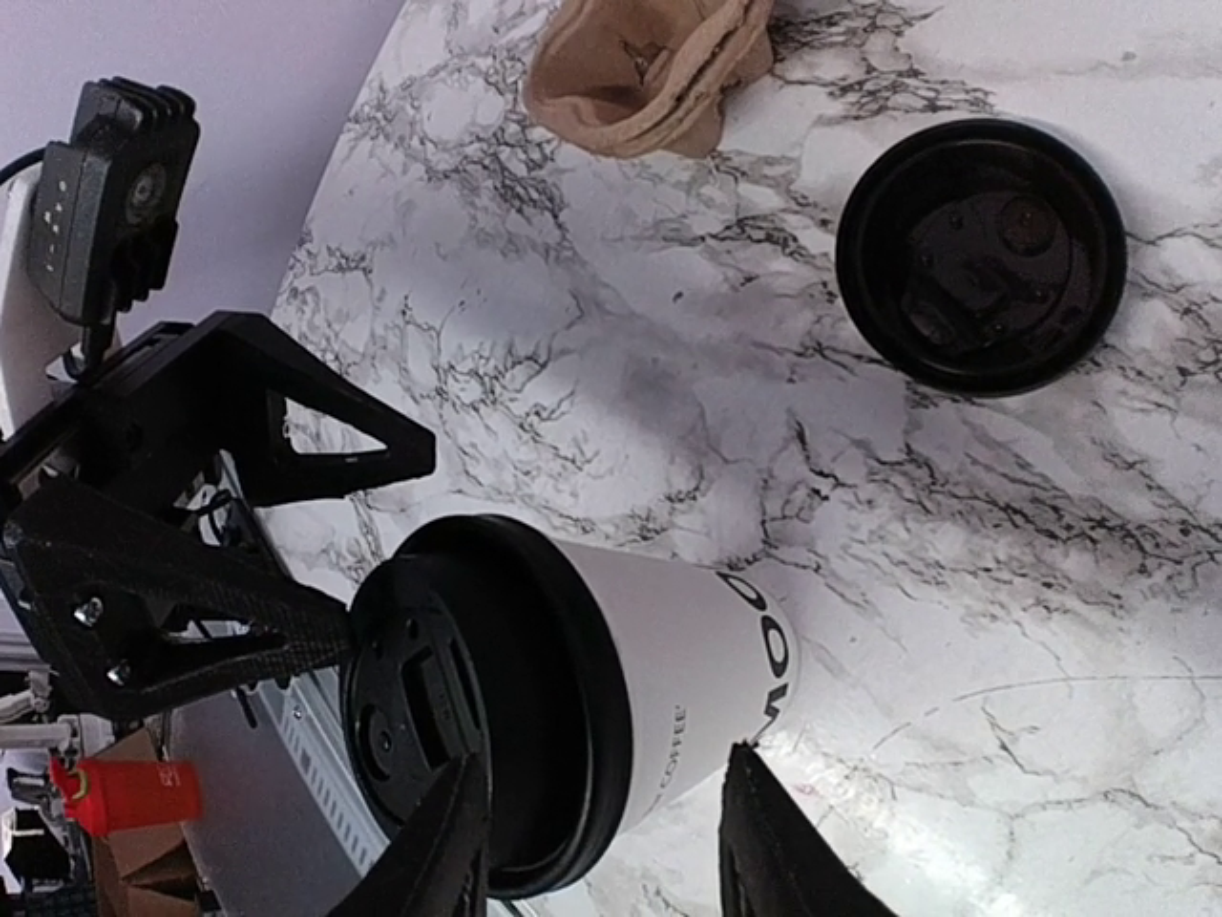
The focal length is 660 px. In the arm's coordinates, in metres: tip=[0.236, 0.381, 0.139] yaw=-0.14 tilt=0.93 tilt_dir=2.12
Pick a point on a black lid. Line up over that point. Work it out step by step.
Black lid: pixel (982, 258)
Spot straight below the gripper: (860, 681)
Offset right in the picture ≈ 0.056 m
Offset up in the picture ≈ 0.126 m
Picture right, in the arm's axes = (cos(yaw), sin(yaw)) = (cos(-0.14), sin(-0.14)) = (0.990, -0.140)
Picture up, in the arm's axes = (-sin(yaw), cos(yaw)) = (0.140, 0.990)
Move = offset right × picture right + offset up × picture up = 0.056 × (0.990, -0.140) + 0.126 × (0.140, 0.990) = (0.073, 0.117) m
Target = tip + move = (0.236, 0.381) + (0.073, 0.117) = (0.309, 0.498) m
Distance to move = √(0.073² + 0.117²) = 0.138 m
Lined up before the move (within 0.02 m)? 0.138 ≥ 0.02, so no
